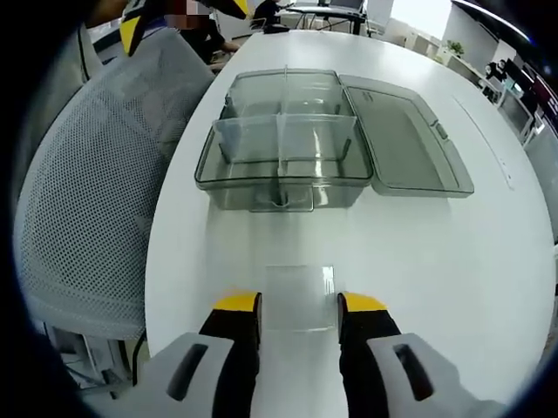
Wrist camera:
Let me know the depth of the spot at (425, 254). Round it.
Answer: 0.13 m.
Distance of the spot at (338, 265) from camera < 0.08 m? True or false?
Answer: False.
